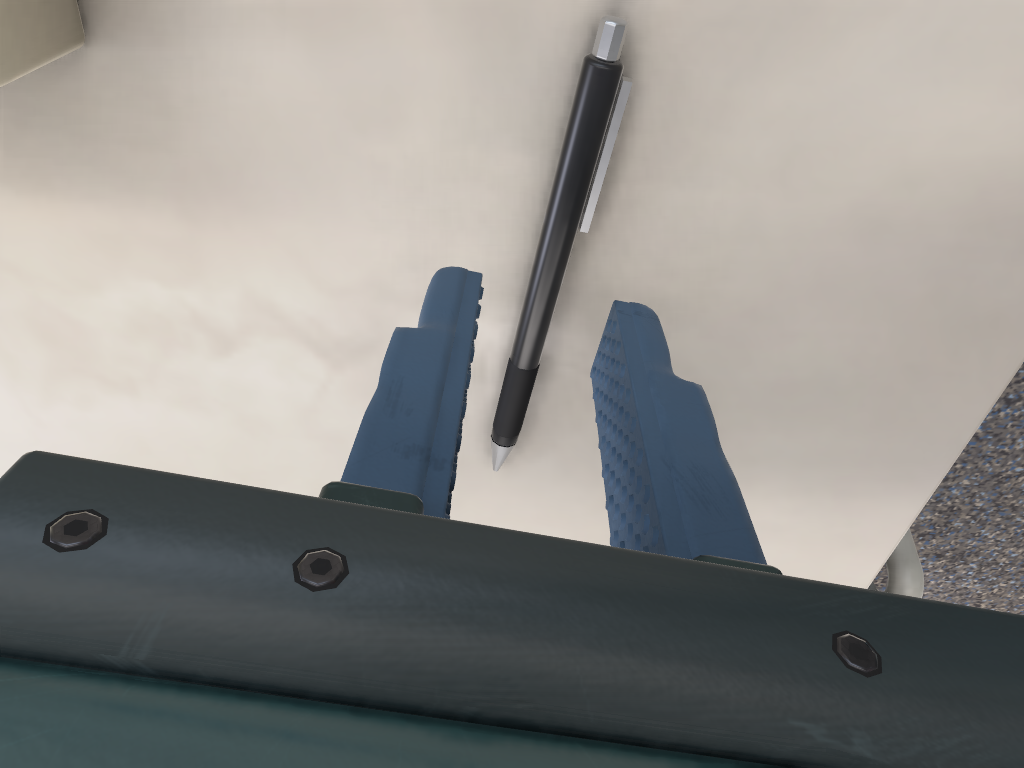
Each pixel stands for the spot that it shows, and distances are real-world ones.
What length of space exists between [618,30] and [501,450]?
0.128 m

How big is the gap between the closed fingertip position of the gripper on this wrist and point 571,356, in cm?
5.3

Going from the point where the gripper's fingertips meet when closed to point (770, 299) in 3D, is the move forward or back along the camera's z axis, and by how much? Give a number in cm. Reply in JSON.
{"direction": "forward", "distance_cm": 3.5}

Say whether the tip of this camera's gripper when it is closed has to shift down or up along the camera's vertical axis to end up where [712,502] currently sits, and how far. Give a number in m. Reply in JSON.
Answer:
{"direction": "down", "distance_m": 0.031}

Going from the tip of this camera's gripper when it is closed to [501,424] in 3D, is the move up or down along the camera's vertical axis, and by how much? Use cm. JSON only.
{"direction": "down", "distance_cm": 2.7}

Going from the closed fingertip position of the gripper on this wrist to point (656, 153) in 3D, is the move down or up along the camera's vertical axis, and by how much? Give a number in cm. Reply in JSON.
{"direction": "up", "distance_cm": 4.2}

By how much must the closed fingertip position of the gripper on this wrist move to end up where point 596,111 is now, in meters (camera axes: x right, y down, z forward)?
(0.012, -0.046, -0.004)

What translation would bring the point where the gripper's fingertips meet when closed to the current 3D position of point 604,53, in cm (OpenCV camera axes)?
(1.3, -5.6, -1.1)

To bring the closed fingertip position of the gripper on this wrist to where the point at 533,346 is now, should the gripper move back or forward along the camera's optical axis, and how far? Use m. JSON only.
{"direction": "forward", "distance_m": 0.039}

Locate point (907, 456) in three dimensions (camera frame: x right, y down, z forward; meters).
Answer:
(0.132, 0.024, 0.223)

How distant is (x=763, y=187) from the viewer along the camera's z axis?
16.6 cm

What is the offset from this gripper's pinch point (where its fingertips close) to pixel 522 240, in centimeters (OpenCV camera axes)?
(-0.3, -2.5, 2.7)

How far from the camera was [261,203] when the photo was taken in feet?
0.578

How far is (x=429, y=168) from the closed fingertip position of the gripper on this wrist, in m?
0.051

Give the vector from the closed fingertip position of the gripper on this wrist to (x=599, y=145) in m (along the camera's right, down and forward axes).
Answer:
(0.014, -0.041, 0.002)

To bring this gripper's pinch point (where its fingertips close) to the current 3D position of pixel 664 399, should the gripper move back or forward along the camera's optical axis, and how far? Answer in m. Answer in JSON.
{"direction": "back", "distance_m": 0.036}

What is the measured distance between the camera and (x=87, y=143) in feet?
0.551

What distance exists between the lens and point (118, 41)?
0.152 meters
